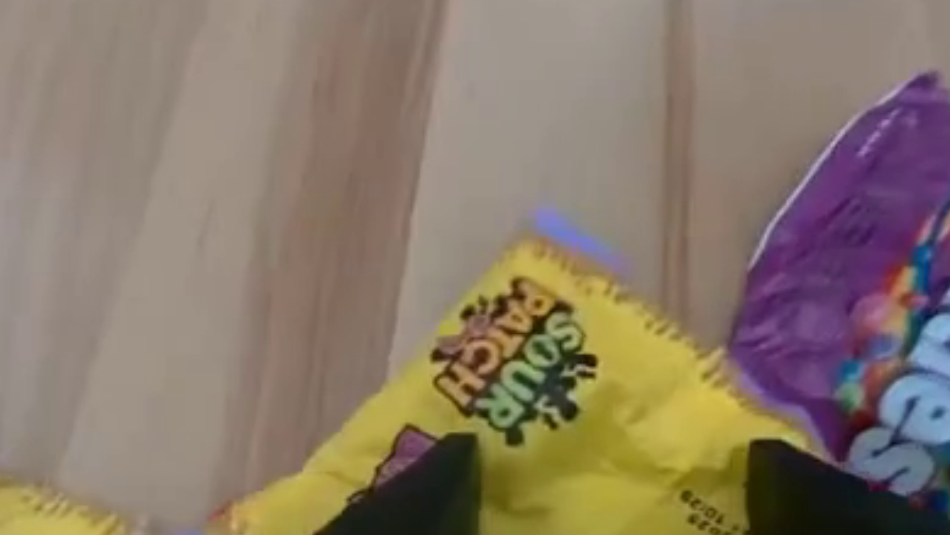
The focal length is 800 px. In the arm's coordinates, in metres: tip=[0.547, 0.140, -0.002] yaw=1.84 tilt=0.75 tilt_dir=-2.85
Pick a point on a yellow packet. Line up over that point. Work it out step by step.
Yellow packet: pixel (587, 494)
Spot straight below the gripper: (620, 463)
Offset right in the picture ~ -0.004 m
Offset up in the picture ~ -0.005 m
Picture right, in the arm's axes = (cos(yaw), sin(yaw)) = (cos(1.84), sin(1.84)) = (-0.266, 0.964)
Picture up, in the arm's axes = (-sin(yaw), cos(yaw)) = (-0.964, -0.266)
Move = offset right * picture right + offset up * picture up = -0.004 * (-0.266, 0.964) + (-0.005) * (-0.964, -0.266) = (0.006, -0.003) m
Target = tip + move = (0.547, 0.140) + (0.006, -0.003) = (0.553, 0.137) m
Distance to move = sqrt(0.006**2 + (-0.003)**2) = 0.007 m
Already lined up (within 0.02 m)? 0.007 < 0.02, so yes
